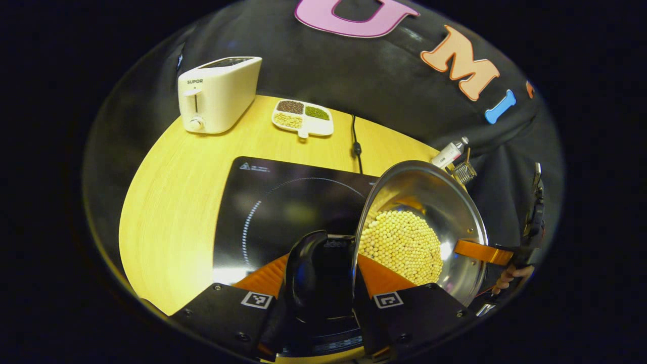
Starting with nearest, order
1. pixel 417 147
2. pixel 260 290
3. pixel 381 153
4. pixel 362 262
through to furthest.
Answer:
pixel 260 290 < pixel 362 262 < pixel 381 153 < pixel 417 147

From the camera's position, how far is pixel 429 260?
0.18 meters

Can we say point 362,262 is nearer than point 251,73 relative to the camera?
Yes

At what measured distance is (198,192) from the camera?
0.632 feet

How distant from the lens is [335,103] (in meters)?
0.46

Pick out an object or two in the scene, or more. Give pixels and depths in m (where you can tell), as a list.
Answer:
- wooden table (172, 192)
- cooktop (283, 202): 0.197 m
- pot (445, 202): 0.195 m

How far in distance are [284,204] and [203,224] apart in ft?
0.41

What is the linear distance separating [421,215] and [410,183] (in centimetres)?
7.5

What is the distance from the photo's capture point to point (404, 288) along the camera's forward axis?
2.71 inches

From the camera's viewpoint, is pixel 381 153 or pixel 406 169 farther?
pixel 381 153

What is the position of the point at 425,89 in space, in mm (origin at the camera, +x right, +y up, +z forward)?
(332, 354, 360)

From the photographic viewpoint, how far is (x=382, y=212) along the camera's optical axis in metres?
0.20

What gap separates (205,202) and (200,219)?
0.03 m

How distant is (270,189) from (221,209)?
0.07 m

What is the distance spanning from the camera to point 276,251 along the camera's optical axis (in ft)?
0.53

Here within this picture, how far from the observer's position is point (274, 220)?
0.593 ft

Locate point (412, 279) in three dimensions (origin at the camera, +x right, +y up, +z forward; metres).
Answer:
(0.119, -0.144, 0.157)

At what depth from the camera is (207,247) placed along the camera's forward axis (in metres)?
0.16
